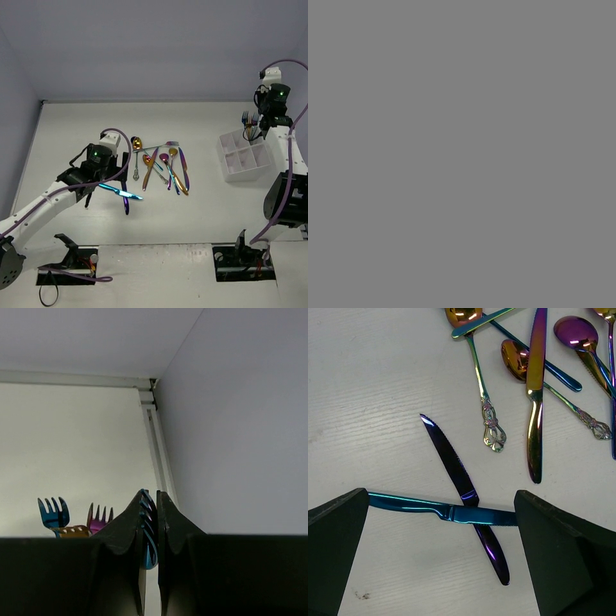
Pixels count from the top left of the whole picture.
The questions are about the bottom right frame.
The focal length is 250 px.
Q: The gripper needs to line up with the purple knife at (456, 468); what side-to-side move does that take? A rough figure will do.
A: right: 1 cm
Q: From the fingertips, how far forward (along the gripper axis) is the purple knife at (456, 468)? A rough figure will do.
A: 10 cm
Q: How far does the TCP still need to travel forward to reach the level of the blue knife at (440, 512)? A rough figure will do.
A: 6 cm
